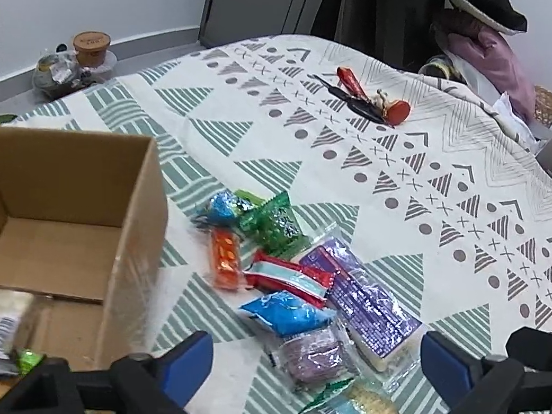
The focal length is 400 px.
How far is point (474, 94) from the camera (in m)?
0.617
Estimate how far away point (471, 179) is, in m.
0.515
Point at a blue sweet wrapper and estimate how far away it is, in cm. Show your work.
Pixel: (280, 311)
Edge pixels: (277, 335), (294, 295)
Size in pixels = √((294 − 277)² + (335 − 295)²) = 43 px
True size ≈ 3.1 cm
Depth = focal length × true size ÷ size in pixels = 400 × 3.1 ÷ 43 = 28.8 cm
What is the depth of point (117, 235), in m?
0.282
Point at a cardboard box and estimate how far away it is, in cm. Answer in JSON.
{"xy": [62, 216], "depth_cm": 26.9}
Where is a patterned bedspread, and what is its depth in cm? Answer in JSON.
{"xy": [454, 216], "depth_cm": 44.8}
